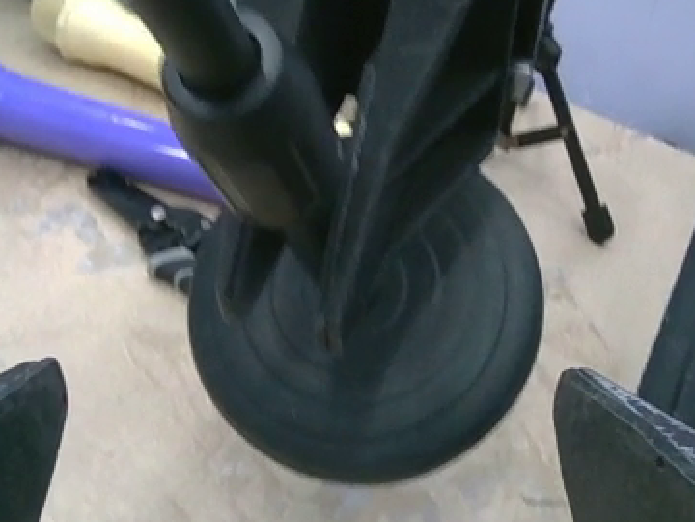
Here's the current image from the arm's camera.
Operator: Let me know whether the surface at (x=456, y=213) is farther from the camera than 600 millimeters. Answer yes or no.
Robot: No.
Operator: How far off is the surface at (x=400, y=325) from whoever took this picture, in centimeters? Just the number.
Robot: 23.7
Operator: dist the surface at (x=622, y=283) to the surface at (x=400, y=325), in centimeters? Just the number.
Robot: 26.6
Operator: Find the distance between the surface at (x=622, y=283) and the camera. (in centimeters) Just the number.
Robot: 46.5
